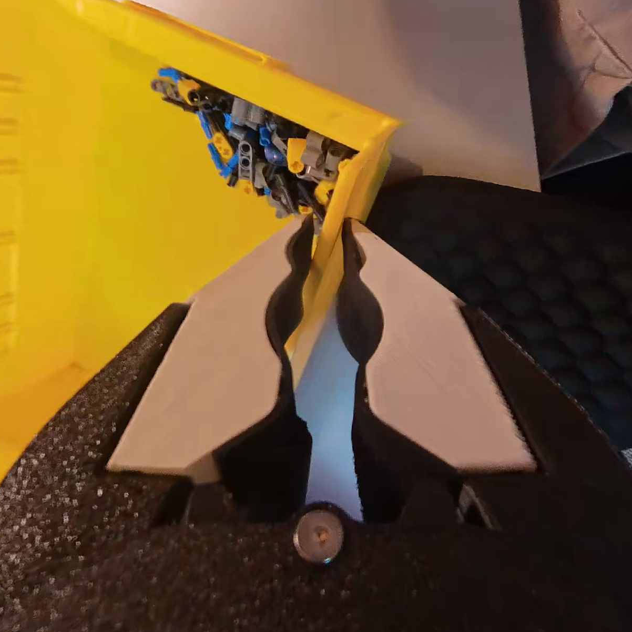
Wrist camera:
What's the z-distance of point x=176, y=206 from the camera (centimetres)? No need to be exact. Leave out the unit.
26
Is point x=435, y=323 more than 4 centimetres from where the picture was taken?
Yes
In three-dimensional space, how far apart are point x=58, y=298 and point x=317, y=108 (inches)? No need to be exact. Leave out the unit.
10
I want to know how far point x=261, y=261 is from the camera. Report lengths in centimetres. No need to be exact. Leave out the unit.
11
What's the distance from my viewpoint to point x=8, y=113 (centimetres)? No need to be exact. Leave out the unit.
22
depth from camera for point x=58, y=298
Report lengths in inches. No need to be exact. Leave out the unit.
12
